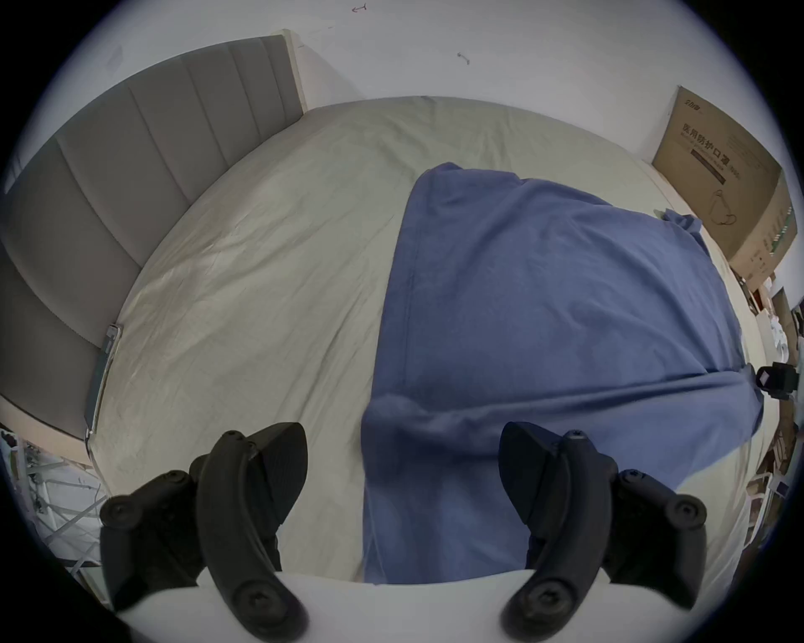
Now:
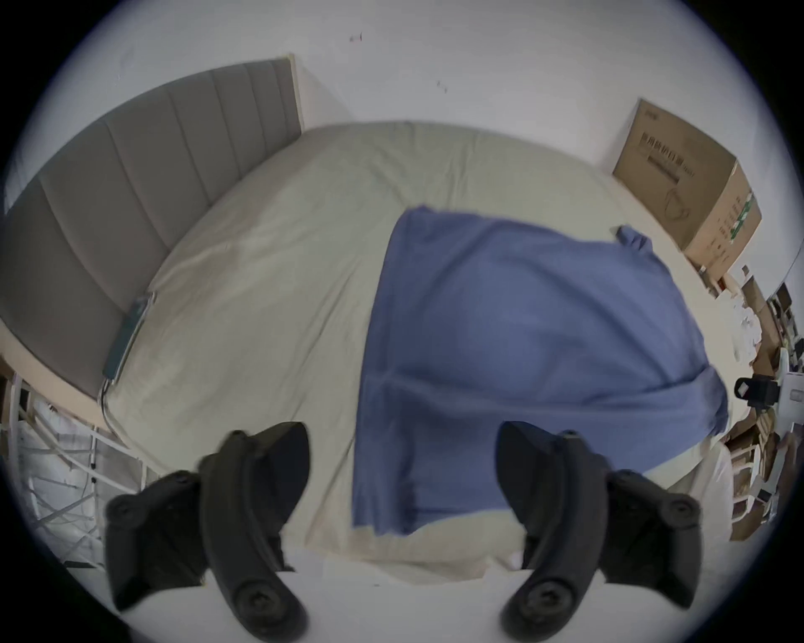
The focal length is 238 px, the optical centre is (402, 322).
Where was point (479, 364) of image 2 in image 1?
hidden
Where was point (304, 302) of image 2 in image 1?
[269, 372]
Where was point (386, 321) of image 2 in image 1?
[397, 421]
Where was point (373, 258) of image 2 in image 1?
[376, 291]
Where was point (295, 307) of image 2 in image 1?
[257, 379]
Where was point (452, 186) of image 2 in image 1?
[491, 168]
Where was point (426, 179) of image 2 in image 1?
[455, 158]
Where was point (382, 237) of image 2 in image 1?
[393, 251]
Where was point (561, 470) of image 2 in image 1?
on the gripper
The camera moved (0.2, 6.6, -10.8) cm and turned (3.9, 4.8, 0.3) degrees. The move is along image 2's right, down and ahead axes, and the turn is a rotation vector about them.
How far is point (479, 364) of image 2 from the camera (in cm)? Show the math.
Match in image 1: hidden, so can't triangulate
Depth by eye ≈ 20.5 cm
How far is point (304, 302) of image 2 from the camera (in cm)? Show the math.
Match in image 1: (269, 372)
Lens distortion: too large to triangulate
Depth by eye ≈ 24.4 cm
